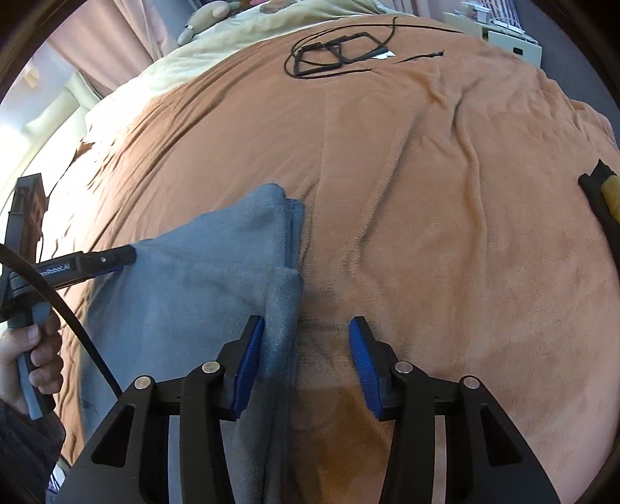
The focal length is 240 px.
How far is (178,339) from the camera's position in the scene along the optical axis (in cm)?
16.1

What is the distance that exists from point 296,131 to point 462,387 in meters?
0.220

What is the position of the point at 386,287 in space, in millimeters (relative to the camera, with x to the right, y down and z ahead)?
(41, 11, 128)

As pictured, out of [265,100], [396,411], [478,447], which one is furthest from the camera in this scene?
[265,100]

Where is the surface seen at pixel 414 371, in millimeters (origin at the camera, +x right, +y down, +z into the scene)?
(37, 37, 76)

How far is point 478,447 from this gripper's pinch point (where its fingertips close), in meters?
0.100

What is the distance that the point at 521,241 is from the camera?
0.103m

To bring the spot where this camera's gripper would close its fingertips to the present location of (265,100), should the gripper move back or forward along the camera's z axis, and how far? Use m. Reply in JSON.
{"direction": "forward", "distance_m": 0.123}

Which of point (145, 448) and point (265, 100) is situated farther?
point (265, 100)

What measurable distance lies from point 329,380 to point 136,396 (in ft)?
0.307

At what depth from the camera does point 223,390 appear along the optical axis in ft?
0.231

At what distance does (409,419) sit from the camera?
0.056 meters

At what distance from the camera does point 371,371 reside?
0.082 metres

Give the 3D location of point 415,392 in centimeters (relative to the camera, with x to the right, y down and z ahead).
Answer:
(3.4, 4.0, 6.7)

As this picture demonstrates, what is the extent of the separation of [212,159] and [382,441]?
276 millimetres

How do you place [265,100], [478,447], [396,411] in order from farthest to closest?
1. [265,100]
2. [396,411]
3. [478,447]

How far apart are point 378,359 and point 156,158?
39.0cm

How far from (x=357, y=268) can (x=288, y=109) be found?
0.190 m

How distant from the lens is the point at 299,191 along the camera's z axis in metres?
0.168

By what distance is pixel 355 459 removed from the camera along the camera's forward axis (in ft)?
0.335

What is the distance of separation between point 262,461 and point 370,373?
76 mm

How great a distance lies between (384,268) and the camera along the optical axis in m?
0.132

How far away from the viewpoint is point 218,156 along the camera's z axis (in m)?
0.233

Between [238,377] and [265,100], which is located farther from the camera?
[265,100]

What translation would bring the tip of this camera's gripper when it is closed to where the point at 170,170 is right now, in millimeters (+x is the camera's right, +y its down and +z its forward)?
(-171, -155, 135)

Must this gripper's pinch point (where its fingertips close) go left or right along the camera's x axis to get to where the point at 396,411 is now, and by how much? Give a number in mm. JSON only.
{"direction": "right", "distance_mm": 27}
